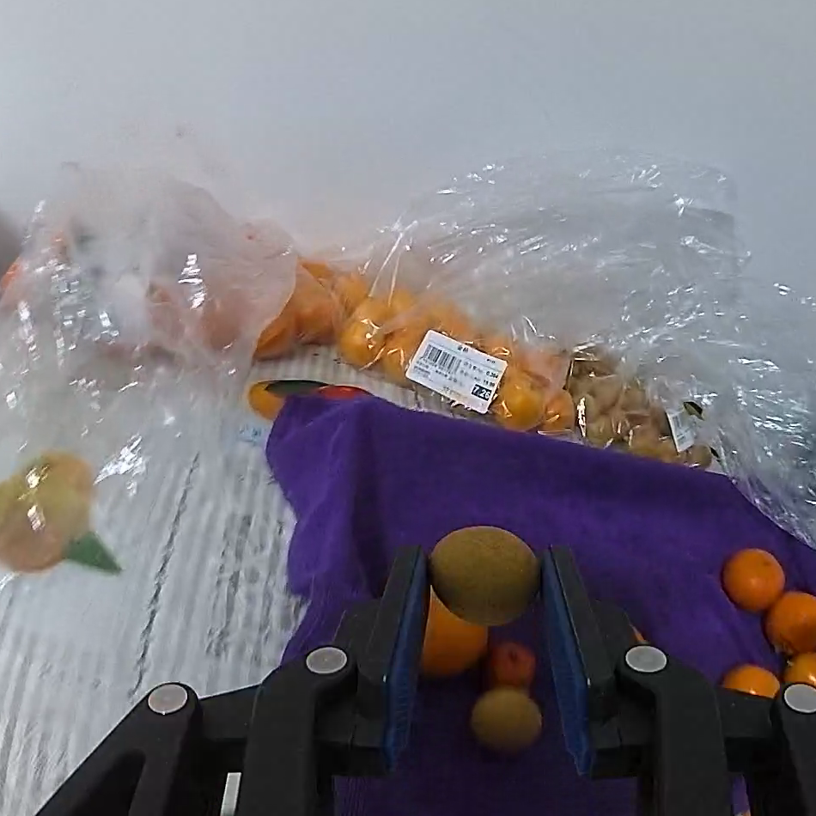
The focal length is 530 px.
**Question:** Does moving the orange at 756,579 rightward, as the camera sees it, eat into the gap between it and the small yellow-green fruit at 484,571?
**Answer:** no

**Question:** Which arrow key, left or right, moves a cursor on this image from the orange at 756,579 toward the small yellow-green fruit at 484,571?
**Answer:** left

